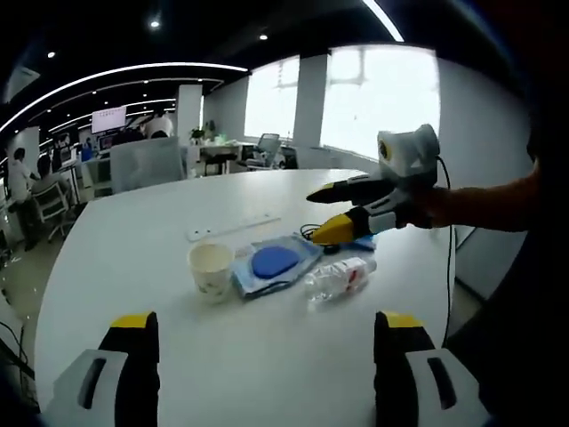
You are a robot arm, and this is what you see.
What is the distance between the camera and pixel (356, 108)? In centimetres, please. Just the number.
201
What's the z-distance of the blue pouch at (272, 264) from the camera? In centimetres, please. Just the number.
38
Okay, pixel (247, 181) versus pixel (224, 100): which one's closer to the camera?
pixel (247, 181)
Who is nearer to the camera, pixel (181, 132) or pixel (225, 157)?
pixel (225, 157)
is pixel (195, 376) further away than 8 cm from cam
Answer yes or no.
Yes
